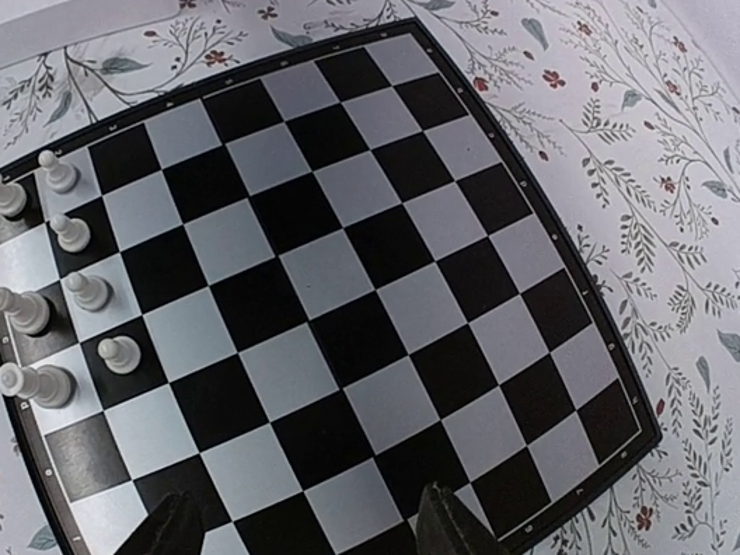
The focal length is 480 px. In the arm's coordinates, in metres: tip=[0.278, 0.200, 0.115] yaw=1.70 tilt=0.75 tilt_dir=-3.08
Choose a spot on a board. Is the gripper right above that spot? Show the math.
Board: at (359, 302)
Spot straight below the gripper: (292, 470)
Error right in the picture ≈ 0.029 m
Error up in the picture ≈ 0.070 m
Picture right, in the arm's axes = (cos(yaw), sin(yaw)) = (cos(1.70), sin(1.70)) = (-0.129, 0.992)
Picture up, in the arm's axes = (-sin(yaw), cos(yaw)) = (-0.992, -0.129)
Move = error right · picture right + error up · picture up = 0.029 · (-0.129, 0.992) + 0.070 · (-0.992, -0.129) = (-0.073, 0.020) m
New position = tip + move = (0.278, 0.200) + (-0.073, 0.020) = (0.205, 0.220) m
Length of the move = √((-0.073)² + 0.020²) = 0.076 m
Lined up (within 0.02 m)? 0.076 ≥ 0.02, so no
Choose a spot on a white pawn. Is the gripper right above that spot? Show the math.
White pawn: at (119, 351)
Spot straight below the gripper: (292, 470)
Error right in the picture ≈ -0.070 m
Error up in the picture ≈ 0.048 m
Picture right, in the arm's axes = (cos(yaw), sin(yaw)) = (cos(1.70), sin(1.70)) = (-0.129, 0.992)
Picture up, in the arm's axes = (-sin(yaw), cos(yaw)) = (-0.992, -0.129)
Move = error right · picture right + error up · picture up = -0.070 · (-0.129, 0.992) + 0.048 · (-0.992, -0.129) = (-0.039, -0.076) m
New position = tip + move = (0.278, 0.200) + (-0.039, -0.076) = (0.239, 0.124) m
Length of the move = √((-0.039)² + (-0.076)²) = 0.085 m
Lined up (within 0.02 m)? 0.085 ≥ 0.02, so no
